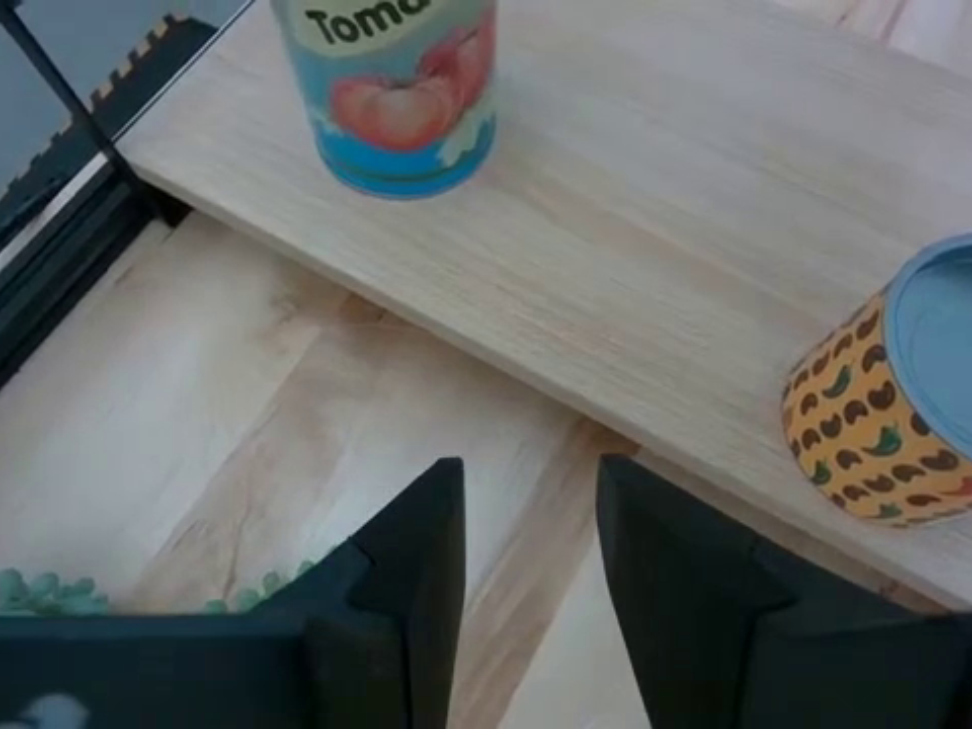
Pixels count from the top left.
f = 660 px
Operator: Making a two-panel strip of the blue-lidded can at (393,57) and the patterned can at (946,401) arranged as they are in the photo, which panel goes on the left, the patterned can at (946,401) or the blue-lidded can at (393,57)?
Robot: The blue-lidded can
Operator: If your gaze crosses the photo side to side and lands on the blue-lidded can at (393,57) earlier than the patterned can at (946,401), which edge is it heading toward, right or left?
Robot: Right
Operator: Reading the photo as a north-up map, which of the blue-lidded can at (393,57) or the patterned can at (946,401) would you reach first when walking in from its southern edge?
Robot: The patterned can
